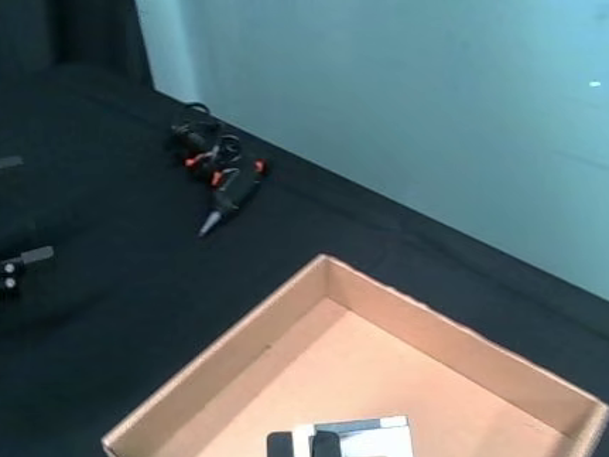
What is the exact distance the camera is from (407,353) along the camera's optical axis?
15.48 inches

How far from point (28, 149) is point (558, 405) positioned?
1.841ft

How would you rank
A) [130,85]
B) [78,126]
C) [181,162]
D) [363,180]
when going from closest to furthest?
[181,162], [78,126], [130,85], [363,180]

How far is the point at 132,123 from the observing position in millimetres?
644

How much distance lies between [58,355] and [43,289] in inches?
2.95

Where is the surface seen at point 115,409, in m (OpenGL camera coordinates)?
(-0.124, -0.119, -0.352)

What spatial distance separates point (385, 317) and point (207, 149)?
0.246 meters

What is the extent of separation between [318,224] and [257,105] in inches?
23.24

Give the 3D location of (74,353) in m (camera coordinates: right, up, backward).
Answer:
(-0.166, -0.090, -0.386)

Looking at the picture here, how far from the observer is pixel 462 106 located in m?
0.752

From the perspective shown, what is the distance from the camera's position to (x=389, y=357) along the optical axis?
0.389 m

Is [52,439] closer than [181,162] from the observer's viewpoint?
Yes

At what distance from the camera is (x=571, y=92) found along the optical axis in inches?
25.68

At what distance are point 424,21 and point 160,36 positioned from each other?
0.595 meters

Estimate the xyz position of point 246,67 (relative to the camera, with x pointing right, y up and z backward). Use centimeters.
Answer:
(-10.6, 29.0, -101.0)

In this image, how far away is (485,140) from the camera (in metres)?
0.754

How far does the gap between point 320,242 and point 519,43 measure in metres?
0.369

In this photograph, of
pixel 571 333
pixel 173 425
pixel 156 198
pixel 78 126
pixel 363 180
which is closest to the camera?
pixel 173 425

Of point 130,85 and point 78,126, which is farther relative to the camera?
point 130,85

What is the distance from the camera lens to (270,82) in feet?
3.229

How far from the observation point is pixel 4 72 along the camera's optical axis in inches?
31.00

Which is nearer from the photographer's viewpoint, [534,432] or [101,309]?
[534,432]

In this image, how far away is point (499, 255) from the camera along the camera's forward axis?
0.472 meters
